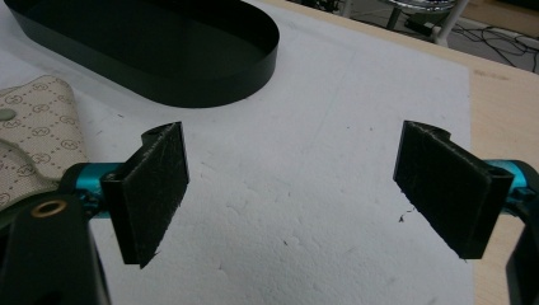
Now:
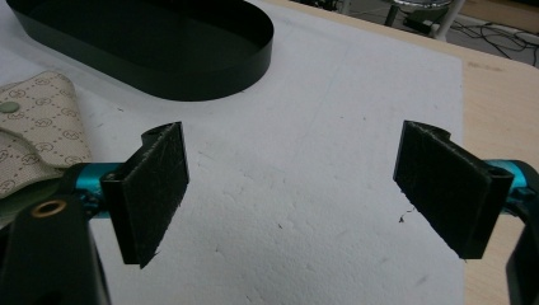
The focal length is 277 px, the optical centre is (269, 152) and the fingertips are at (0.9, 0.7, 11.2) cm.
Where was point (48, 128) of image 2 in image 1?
[46, 138]
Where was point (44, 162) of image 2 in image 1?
[41, 175]
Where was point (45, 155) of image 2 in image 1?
[42, 167]
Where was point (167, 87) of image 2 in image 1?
[169, 92]
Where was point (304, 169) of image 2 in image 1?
[310, 182]
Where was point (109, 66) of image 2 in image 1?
[109, 70]
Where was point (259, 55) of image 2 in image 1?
[265, 61]
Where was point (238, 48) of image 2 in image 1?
[242, 53]
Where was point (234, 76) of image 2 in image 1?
[238, 82]
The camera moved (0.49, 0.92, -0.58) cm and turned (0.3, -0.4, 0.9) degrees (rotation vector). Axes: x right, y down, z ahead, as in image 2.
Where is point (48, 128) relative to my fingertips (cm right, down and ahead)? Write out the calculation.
Same point in image 1: (46, 138)
Lens distortion: small
With the camera's turn undone = (46, 138) rotated by (-0.3, 0.4, -0.9) degrees = (49, 143)
Disparity in y = 143 - 128 = 15 px
Pixels from centre = 143 - 152 = -9 px
Depth = (focal length * move down - pixels from centre * move ahead) / disparity = (277 * 0.92 - (-9) * (-0.58)) / 15 = (254.84 - 5.22) / 15 = 249.62 / 15 = 16.6 cm
Right of the camera = (x - centre x) * depth / focal length = (48 - 269) * 16.6 / 277 = -13.2 cm
Down from the camera = (y - centre y) * depth / focal length = (128 - 152) * 16.6 / 277 = -1.4 cm
Offset = (right, down, depth) - fingertips = (-13.2, -1.4, 16.6) - (0.9, 0.7, 11.2) = (-14.1, -2.1, 5.4) cm
Between the fingers? no
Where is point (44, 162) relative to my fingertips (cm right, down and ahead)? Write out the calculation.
Same point in image 1: (41, 175)
Lens distortion: small
With the camera's turn undone = (41, 175) rotated by (-0.3, 0.4, -0.9) degrees = (45, 180)
Disparity in y = 180 - 162 = 18 px
Pixels from centre = 180 - 152 = 28 px
Depth = (focal length * move down - pixels from centre * move ahead) / disparity = (277 * 0.92 - 28 * (-0.58)) / 18 = (254.84 - (-16.24)) / 18 = 271.08 / 18 = 15.1 cm
Right of the camera = (x - centre x) * depth / focal length = (44 - 269) * 15.1 / 277 = -12.3 cm
Down from the camera = (y - centre y) * depth / focal length = (162 - 152) * 15.1 / 277 = 0.5 cm
Offset = (right, down, depth) - fingertips = (-12.3, 0.5, 15.1) - (0.9, 0.7, 11.2) = (-13.2, -0.2, 3.9) cm
Between the fingers? no
